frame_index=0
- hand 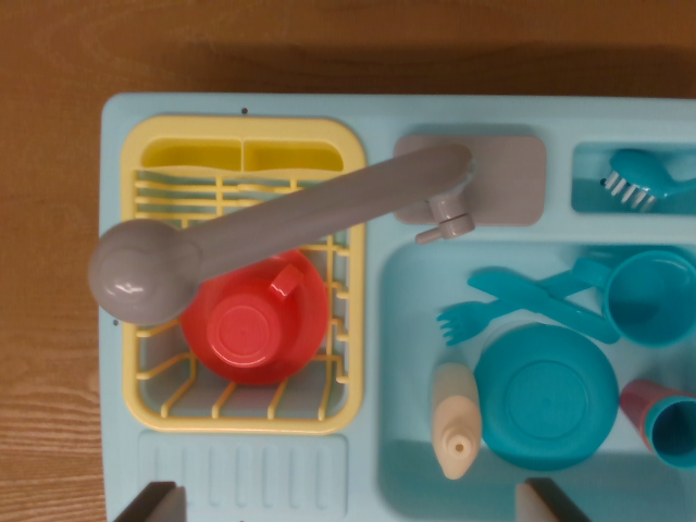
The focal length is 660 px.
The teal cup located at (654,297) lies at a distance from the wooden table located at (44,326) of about 44 centimeters.
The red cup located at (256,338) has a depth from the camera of 40 centimeters.
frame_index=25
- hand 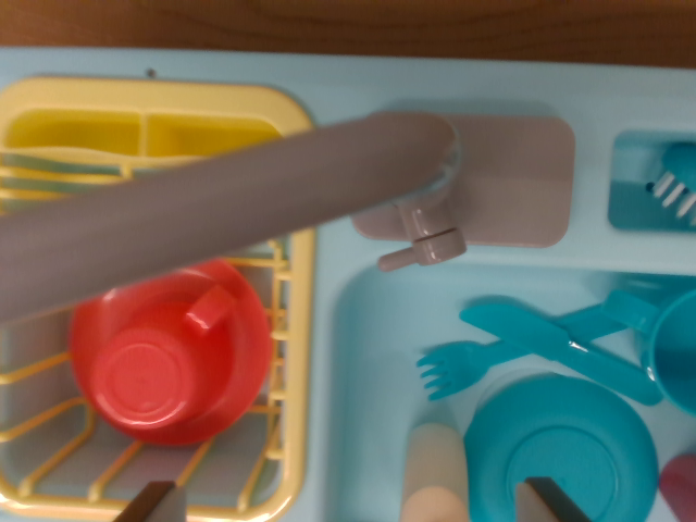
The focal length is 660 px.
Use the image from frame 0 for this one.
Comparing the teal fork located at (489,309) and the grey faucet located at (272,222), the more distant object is the teal fork.
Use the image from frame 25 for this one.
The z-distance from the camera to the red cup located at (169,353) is 29 centimeters.
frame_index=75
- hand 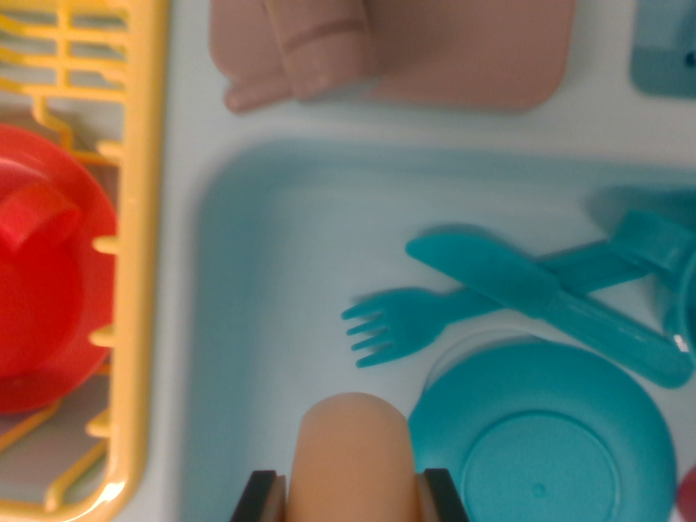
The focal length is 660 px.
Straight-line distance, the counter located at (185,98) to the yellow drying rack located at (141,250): 4 centimeters.
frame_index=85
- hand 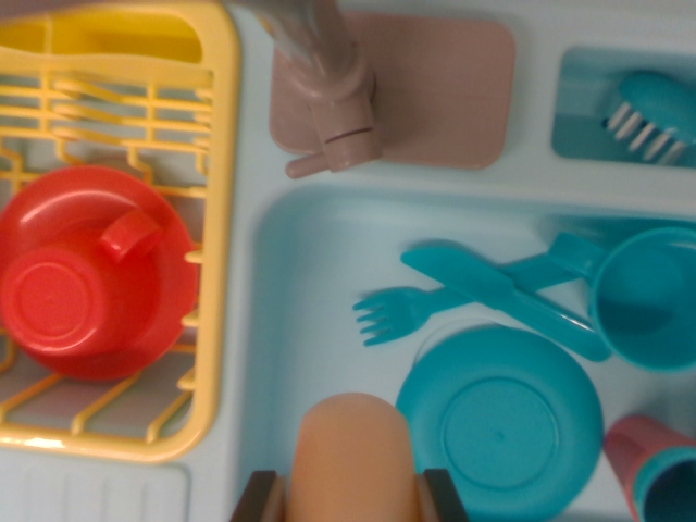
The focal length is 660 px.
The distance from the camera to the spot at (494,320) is 32 centimeters.
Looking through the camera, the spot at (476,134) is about 24 centimeters away.
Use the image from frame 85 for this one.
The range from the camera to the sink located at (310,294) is 32 centimeters.
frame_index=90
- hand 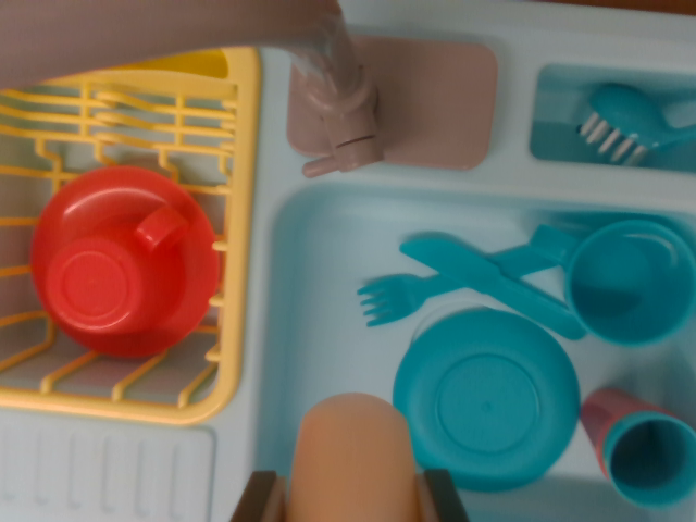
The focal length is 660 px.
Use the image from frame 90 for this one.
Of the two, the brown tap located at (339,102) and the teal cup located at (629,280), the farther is the teal cup.
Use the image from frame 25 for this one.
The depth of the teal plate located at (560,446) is 33 centimeters.
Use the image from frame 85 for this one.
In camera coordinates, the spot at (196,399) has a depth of 26 centimeters.
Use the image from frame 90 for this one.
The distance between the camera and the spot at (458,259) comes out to 35 centimeters.
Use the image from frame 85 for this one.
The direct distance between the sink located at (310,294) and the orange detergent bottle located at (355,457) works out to 17 centimeters.
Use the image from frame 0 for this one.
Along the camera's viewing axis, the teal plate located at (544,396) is 44 centimeters out.
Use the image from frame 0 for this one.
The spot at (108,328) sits 40 centimeters from the camera.
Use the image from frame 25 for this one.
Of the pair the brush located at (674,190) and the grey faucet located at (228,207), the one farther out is the brush.
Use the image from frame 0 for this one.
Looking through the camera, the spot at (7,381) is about 51 centimeters away.
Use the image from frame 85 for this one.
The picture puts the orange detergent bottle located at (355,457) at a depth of 15 centimeters.
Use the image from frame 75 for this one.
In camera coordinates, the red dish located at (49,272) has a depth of 22 centimeters.
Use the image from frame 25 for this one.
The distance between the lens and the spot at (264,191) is 11 centimeters.
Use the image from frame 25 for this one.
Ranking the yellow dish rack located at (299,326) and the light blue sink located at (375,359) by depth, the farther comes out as the light blue sink.
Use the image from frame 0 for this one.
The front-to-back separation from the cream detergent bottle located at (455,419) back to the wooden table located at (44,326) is 14 centimeters.
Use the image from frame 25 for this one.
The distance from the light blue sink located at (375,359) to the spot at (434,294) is 4 centimeters.
